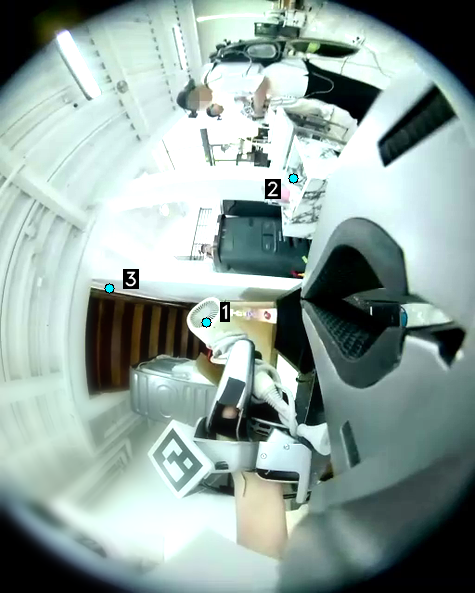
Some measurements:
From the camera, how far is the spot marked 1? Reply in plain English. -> That's 8.3 in.
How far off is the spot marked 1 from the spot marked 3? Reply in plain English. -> Looks like 86.1 in.
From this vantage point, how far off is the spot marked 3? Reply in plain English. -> I'd estimate 62.2 in.
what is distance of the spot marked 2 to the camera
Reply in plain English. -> Approximately 30.4 in.
